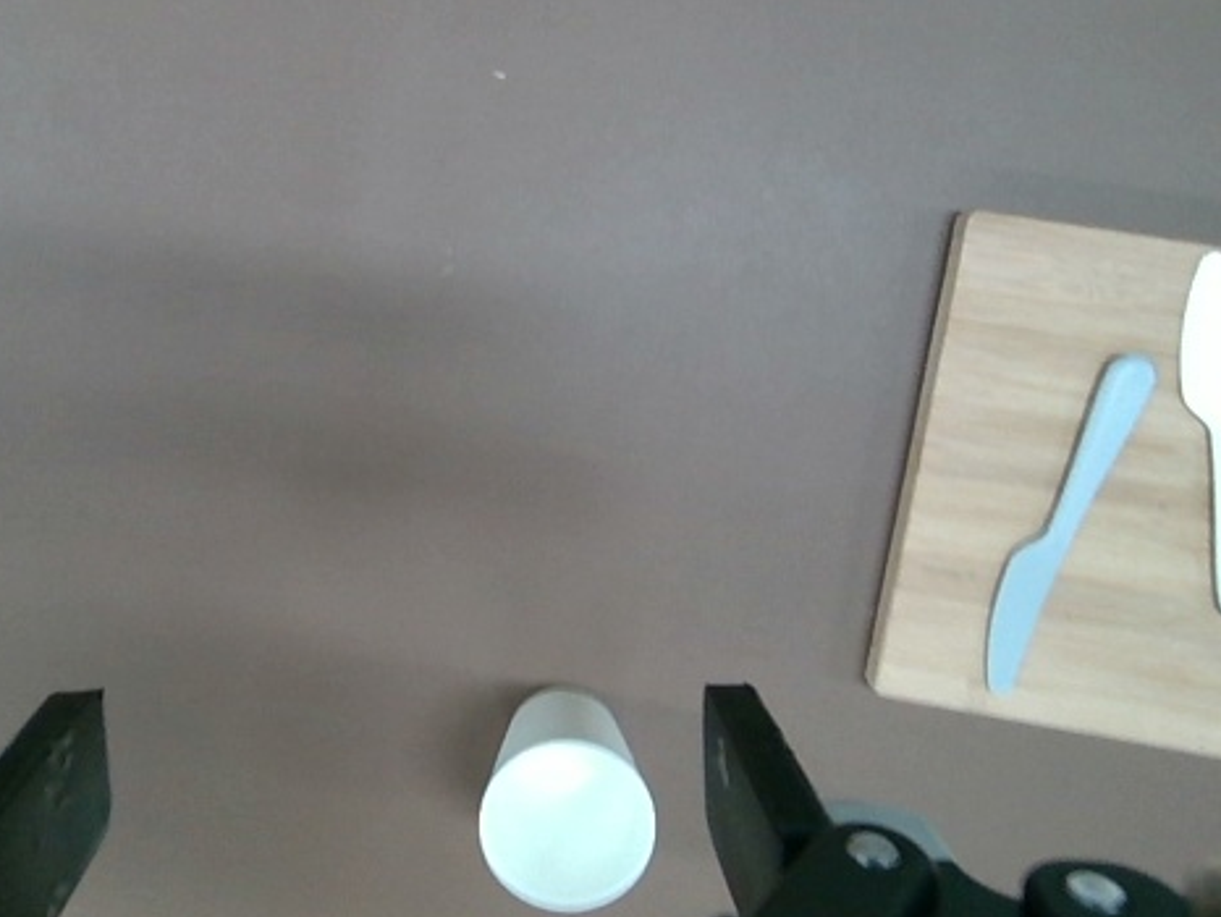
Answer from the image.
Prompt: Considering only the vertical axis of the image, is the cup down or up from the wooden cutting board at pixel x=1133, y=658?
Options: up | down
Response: down

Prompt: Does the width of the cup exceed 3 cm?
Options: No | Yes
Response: Yes

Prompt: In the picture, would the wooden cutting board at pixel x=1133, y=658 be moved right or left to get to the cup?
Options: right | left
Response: left

